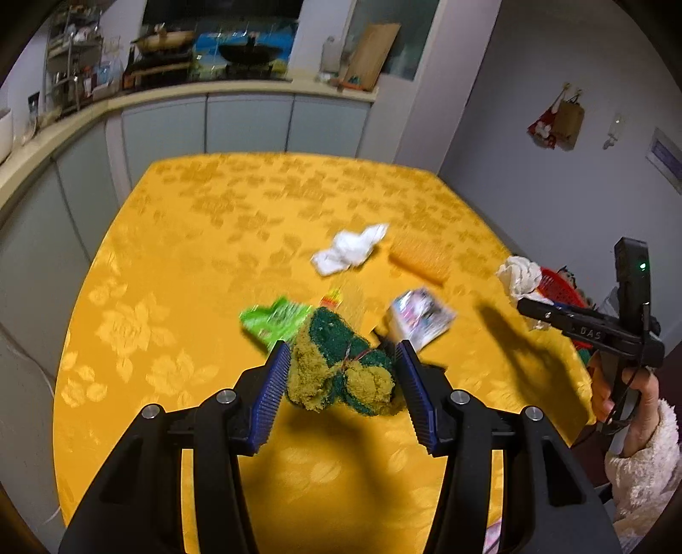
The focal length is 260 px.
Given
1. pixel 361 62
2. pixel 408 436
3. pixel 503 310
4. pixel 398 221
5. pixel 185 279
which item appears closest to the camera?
pixel 408 436

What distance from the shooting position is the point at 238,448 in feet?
0.198

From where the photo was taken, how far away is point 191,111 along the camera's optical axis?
73.9 cm

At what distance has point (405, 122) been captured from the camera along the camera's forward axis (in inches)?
36.05

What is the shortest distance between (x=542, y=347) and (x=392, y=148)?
101.1 centimetres

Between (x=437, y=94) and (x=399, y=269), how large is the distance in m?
0.995

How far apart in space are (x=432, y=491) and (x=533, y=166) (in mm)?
2300

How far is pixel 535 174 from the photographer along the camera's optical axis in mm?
1536

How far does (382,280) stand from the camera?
29.5 cm

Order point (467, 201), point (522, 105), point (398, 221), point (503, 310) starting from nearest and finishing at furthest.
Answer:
point (503, 310)
point (398, 221)
point (522, 105)
point (467, 201)

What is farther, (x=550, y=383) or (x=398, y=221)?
(x=398, y=221)

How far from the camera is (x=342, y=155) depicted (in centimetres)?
122.4

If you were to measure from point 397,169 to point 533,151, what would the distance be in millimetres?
1851

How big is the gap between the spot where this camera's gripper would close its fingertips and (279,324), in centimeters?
8.8

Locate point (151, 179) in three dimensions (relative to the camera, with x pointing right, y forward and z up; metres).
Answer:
(-0.332, 0.346, 0.183)

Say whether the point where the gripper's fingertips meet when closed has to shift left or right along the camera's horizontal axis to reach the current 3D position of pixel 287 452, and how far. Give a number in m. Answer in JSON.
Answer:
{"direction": "left", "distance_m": 0.037}

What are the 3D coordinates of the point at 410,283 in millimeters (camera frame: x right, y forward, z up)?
(82, 303, 0)

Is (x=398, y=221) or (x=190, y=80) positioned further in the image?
(x=190, y=80)

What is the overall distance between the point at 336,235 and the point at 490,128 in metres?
2.374

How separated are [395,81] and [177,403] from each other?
4.128ft

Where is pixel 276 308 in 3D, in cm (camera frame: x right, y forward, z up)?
(-5.3, 21.6, -2.1)

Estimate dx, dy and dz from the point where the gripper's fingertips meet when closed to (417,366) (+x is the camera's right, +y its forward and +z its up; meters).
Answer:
(0.029, -0.036, 0.003)

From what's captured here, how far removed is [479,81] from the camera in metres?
1.622

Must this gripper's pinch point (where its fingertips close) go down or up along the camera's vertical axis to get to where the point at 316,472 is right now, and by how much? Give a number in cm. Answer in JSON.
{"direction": "down", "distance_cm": 9.6}

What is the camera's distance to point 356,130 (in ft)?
3.731

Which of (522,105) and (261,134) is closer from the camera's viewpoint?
(261,134)

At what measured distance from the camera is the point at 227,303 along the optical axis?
229 millimetres
